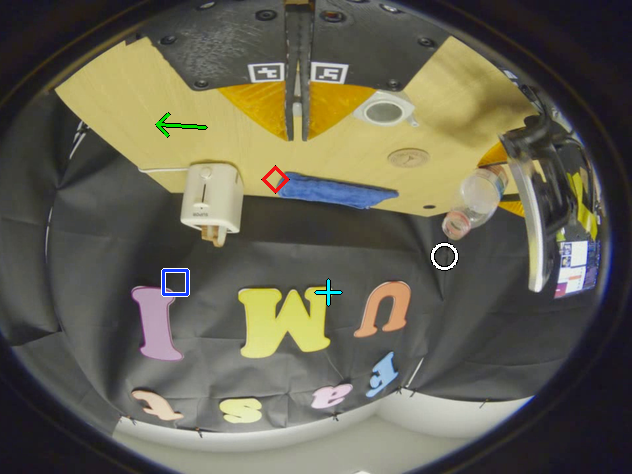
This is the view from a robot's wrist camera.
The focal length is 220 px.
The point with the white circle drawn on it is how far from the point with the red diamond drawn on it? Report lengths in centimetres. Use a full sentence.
Measured in 3D, the distance from the point with the red diamond drawn on it to the point with the white circle drawn on it is 102.4 cm.
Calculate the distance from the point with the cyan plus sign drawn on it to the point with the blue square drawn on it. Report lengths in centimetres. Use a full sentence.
The distance of the point with the cyan plus sign drawn on it from the point with the blue square drawn on it is about 54.0 cm.
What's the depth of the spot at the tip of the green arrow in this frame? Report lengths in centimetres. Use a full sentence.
The spot at the tip of the green arrow has a depth from the camera of 22.1 cm.
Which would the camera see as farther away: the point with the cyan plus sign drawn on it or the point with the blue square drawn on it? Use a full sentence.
Between the point with the blue square drawn on it and the point with the cyan plus sign drawn on it, the one that lies farther from the camera is the point with the cyan plus sign drawn on it.
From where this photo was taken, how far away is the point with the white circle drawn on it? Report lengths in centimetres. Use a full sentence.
As far as I can tell, the point with the white circle drawn on it is 103.0 cm from the camera.
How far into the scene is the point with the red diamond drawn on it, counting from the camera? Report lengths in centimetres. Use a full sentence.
The camera depth at the point with the red diamond drawn on it is 54.6 cm.
